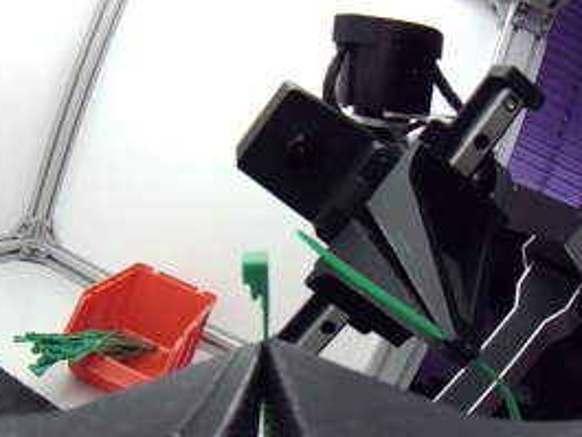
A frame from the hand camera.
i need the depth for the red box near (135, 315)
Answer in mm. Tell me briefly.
The depth is 768 mm.
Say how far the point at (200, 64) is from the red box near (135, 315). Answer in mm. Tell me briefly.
My estimate is 449 mm.
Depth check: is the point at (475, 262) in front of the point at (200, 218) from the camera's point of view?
Yes.
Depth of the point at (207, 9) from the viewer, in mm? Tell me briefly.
I'd say 838 mm.
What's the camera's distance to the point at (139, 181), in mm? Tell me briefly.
I'd estimate 888 mm.
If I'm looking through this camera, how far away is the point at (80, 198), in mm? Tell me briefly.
Somewhere near 914 mm.
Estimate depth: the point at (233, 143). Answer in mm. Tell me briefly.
Looks like 849 mm.
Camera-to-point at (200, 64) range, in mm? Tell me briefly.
Its depth is about 849 mm.
